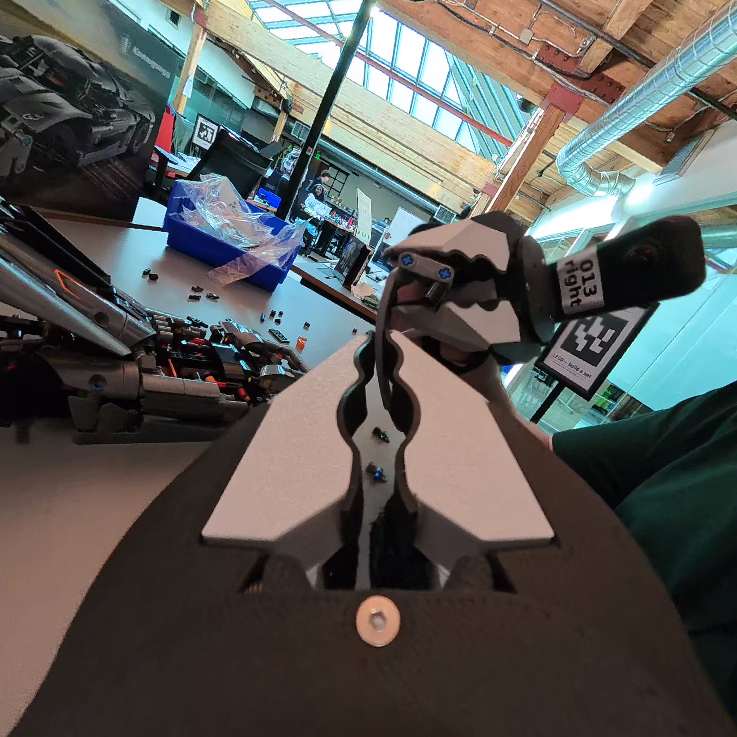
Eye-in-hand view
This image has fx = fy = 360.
Question: the depth at point 734,292?
A) 88.7 in B) 294.1 in C) 48.7 in D) 161.5 in
Answer: A

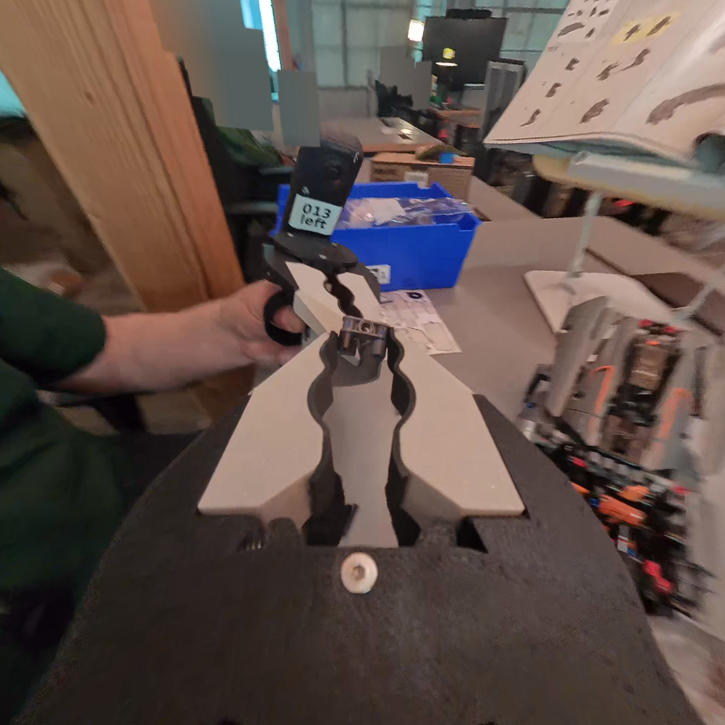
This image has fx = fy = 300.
Question: the depth at point 479,524?
A) 4.7 in B) 9.3 in C) 2.4 in
Answer: C

